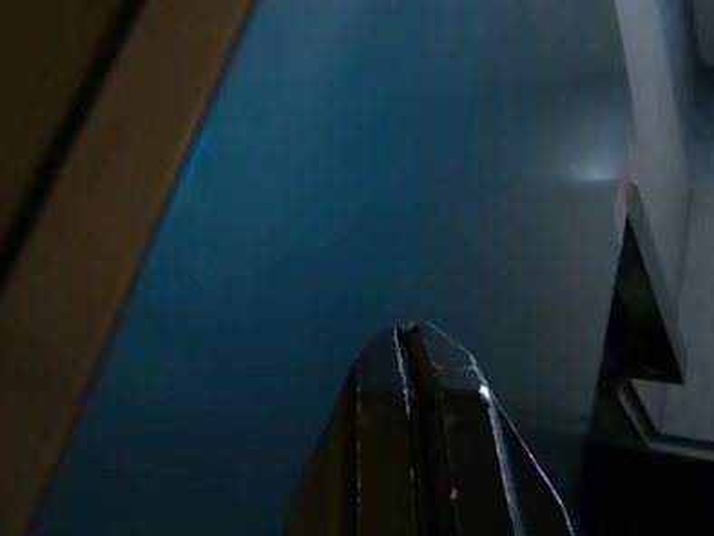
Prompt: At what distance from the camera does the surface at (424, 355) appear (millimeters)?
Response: approx. 91 millimeters

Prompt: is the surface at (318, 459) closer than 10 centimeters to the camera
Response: yes

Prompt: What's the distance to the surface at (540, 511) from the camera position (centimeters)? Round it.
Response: approx. 8 centimeters

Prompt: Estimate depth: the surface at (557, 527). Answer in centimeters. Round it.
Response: approx. 7 centimeters

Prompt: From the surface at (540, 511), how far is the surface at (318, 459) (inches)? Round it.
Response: approx. 1 inch

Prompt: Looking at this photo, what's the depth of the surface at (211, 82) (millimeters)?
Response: approx. 183 millimeters

